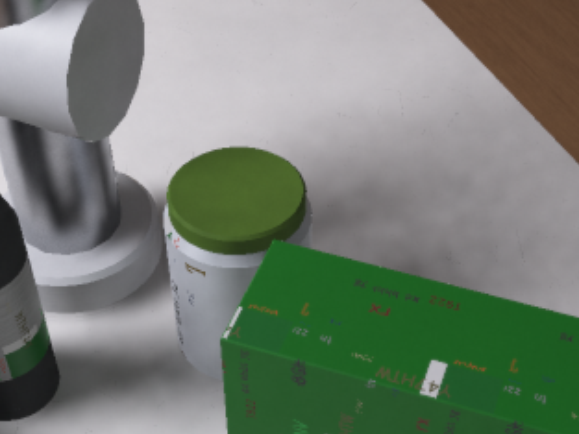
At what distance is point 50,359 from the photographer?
0.65 meters

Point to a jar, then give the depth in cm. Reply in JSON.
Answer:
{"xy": [226, 239], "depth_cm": 58.5}

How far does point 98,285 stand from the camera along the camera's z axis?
70.3 centimetres

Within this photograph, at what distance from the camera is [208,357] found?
65.7 centimetres

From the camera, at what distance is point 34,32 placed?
0.59 metres

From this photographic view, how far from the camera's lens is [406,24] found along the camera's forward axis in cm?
97.4

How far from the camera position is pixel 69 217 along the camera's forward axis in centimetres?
68.9

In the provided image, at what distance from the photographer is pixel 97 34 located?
60.5 centimetres
